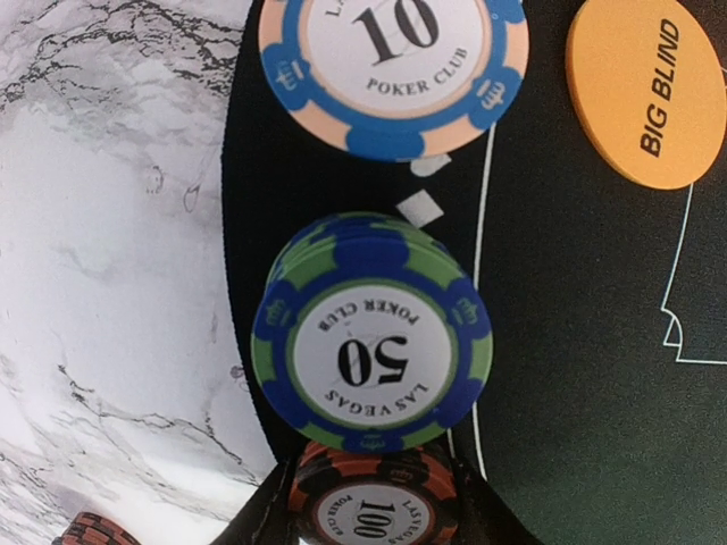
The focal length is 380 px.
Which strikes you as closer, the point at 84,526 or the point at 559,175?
the point at 559,175

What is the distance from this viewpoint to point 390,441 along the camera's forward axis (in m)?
0.065

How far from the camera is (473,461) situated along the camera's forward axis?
0.300 feet

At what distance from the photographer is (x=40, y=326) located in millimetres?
86

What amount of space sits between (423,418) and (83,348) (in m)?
0.094

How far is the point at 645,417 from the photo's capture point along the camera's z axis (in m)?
0.089

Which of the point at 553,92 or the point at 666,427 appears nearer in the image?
the point at 553,92

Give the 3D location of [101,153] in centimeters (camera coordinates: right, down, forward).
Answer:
(-6.4, -3.0, 7.3)

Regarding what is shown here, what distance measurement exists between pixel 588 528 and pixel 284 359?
0.128 meters

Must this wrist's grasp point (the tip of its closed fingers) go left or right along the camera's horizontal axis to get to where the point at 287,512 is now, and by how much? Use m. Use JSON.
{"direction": "left", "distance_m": 0.020}

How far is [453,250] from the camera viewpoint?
0.076 meters

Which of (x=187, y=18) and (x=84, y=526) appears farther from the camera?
(x=84, y=526)

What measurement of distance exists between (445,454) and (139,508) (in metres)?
0.113

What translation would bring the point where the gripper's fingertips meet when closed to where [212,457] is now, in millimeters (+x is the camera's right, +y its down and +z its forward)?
(-46, -2, 3)

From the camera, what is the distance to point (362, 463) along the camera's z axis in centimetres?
7.2

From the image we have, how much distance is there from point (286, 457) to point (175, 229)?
0.063 metres

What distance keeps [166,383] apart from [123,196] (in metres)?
0.049

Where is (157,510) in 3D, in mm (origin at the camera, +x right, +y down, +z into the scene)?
(-76, 82, 106)

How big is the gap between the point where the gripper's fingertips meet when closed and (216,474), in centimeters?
4.7

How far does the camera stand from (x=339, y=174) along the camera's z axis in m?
0.072

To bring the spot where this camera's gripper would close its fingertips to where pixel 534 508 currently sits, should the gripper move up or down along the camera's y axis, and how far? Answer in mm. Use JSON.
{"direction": "down", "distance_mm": 18}

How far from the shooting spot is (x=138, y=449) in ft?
0.318

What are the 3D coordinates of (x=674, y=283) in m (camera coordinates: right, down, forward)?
(0.078, 0.001, 0.077)

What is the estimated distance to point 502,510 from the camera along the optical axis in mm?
65

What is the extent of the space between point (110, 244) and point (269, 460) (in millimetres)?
70
